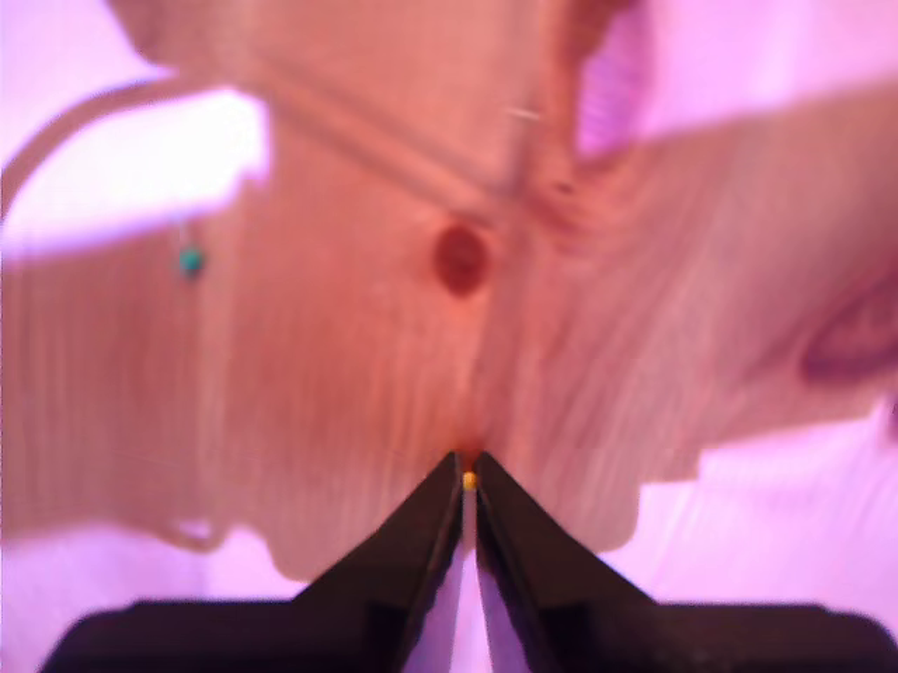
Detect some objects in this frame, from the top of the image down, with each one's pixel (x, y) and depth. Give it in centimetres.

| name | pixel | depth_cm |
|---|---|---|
| wooden board | [571, 243] | 11.9 |
| green push pin | [191, 261] | 11.1 |

